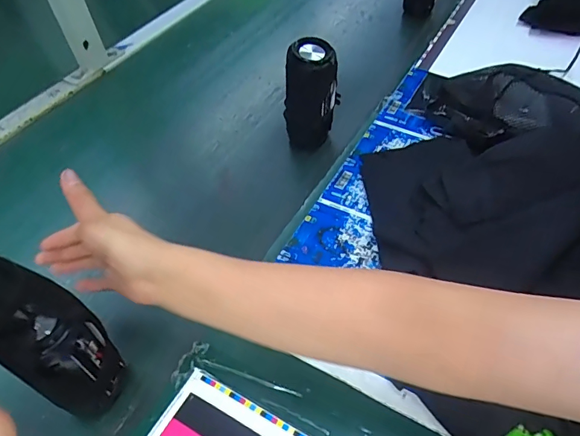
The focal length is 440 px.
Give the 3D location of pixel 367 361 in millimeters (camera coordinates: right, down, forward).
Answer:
(58, 107, 329)

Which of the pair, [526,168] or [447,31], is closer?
[526,168]

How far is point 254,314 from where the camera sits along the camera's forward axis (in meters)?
0.344

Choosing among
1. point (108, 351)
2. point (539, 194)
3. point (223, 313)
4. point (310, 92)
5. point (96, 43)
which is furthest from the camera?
point (96, 43)

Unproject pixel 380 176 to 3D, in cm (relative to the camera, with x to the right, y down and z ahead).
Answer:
(11.5, -5.2, 55.7)

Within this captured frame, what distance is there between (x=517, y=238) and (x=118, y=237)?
1.235ft

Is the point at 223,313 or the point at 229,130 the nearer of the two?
the point at 223,313

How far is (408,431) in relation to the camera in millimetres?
383

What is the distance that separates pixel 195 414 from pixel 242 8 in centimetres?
74.6

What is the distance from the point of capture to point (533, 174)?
469 mm

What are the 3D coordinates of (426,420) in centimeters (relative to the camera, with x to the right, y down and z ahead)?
(12.0, 17.8, 38.7)

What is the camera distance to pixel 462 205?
0.474 meters

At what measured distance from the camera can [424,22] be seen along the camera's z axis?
83.0 centimetres

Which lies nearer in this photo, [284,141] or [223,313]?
[223,313]

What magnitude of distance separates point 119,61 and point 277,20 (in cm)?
30.7

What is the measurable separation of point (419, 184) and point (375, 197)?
5.5 cm

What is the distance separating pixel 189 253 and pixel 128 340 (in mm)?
174

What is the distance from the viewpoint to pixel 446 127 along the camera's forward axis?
24.62 inches

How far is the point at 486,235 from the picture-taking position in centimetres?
45.3

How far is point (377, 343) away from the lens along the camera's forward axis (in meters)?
0.314

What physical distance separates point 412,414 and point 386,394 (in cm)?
2.7

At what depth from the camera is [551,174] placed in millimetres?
461

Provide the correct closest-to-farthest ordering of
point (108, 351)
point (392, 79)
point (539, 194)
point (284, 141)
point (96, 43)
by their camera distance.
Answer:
point (108, 351)
point (539, 194)
point (284, 141)
point (96, 43)
point (392, 79)
